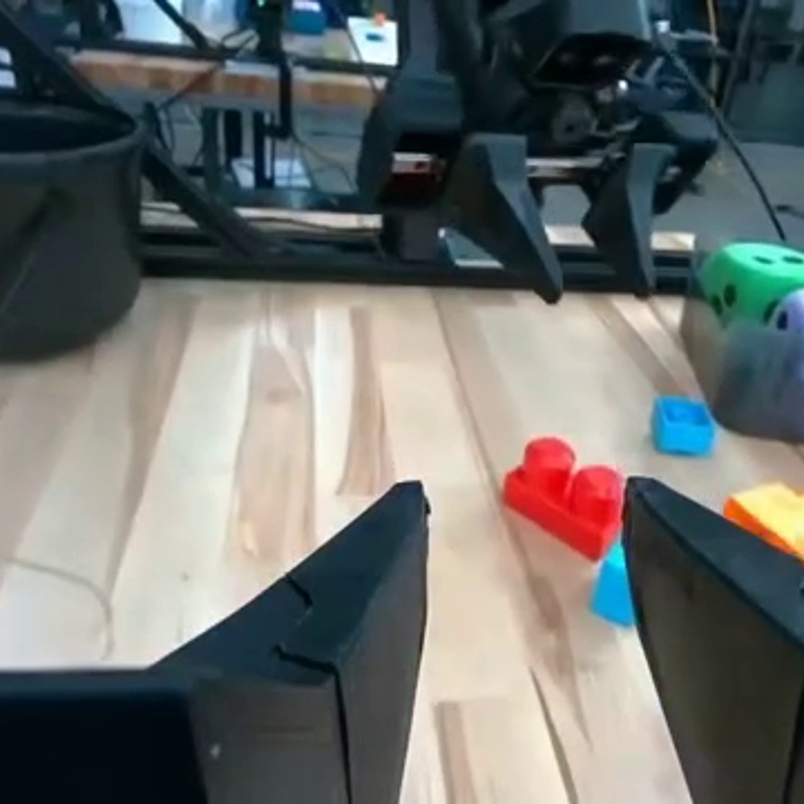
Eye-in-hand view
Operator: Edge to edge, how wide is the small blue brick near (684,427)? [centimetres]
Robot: approx. 3.7 centimetres
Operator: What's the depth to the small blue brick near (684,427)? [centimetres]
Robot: approx. 45.5 centimetres
